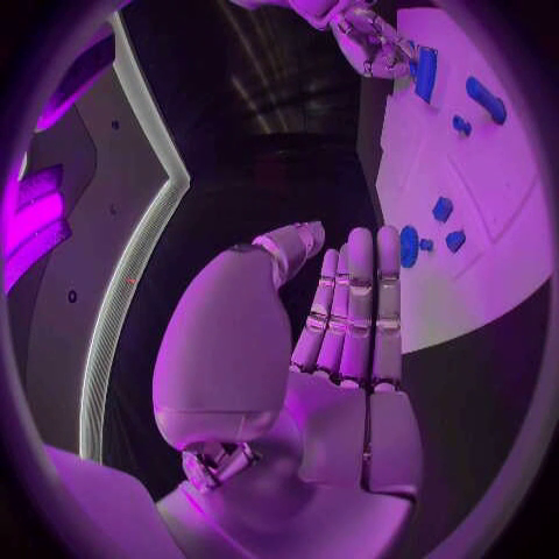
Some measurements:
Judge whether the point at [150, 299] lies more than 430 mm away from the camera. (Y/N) Y.
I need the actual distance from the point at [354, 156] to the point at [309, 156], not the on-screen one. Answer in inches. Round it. 12 in.
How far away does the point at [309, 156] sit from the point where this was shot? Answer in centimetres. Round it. 92 cm.
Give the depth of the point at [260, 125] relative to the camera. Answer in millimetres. 941 mm.
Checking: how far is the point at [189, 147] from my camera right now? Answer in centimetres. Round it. 131 cm.
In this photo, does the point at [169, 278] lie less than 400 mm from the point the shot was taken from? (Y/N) N.
